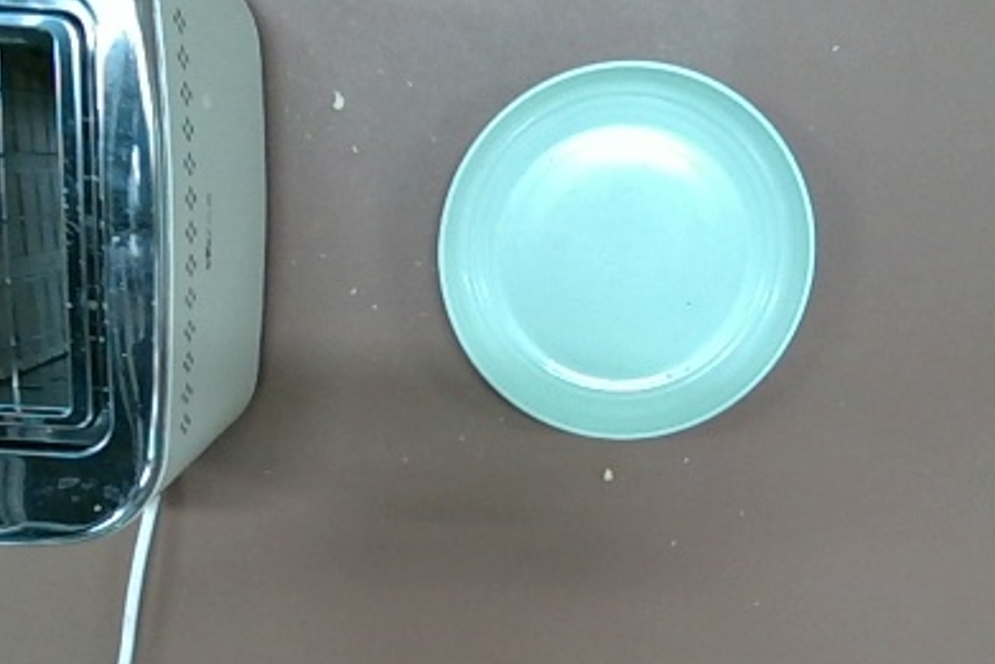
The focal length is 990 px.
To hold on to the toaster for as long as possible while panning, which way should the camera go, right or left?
Left

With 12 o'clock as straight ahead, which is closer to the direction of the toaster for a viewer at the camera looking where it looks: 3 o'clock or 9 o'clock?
9 o'clock

